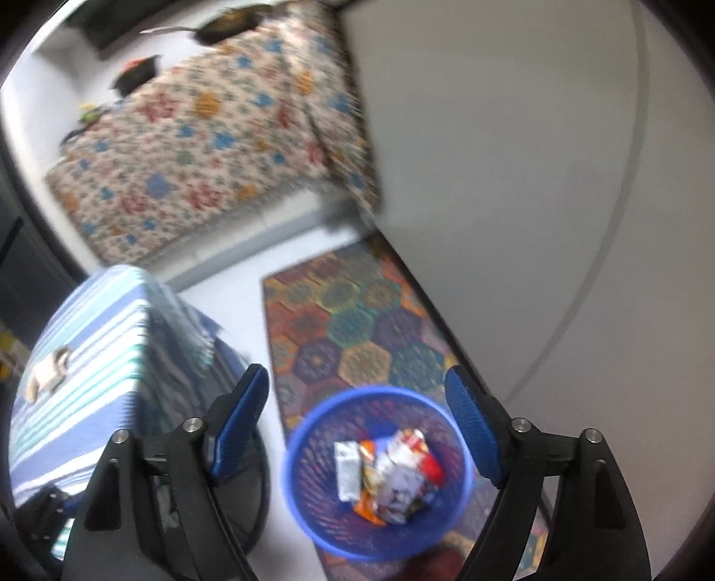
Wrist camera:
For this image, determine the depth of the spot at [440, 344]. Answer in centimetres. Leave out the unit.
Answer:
68.0
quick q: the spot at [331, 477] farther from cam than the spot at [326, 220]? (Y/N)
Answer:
N
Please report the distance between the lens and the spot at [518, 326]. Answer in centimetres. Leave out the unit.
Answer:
34.1
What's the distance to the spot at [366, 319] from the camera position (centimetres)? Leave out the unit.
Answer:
77.7
